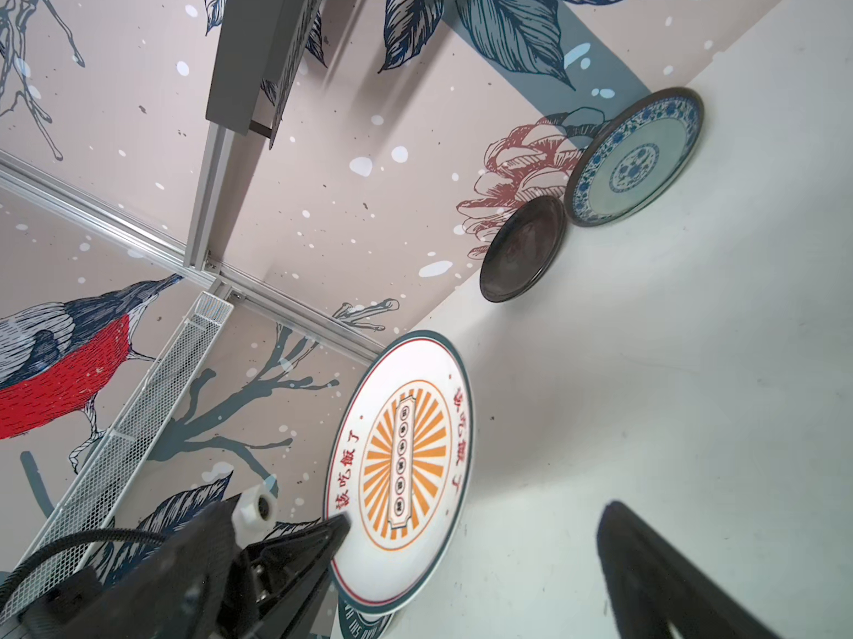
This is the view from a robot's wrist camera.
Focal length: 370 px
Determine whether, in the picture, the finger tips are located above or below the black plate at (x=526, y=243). Below
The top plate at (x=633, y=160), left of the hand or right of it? Right
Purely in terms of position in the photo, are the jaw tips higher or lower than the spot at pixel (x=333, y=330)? Lower
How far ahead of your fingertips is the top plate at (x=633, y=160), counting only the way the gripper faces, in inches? 14.1 inches
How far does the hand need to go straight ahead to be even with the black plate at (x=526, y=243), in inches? 16.5 inches
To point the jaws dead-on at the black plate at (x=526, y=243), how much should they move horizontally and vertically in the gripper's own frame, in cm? Right: 15.3 centimetres, down: 6.4 centimetres
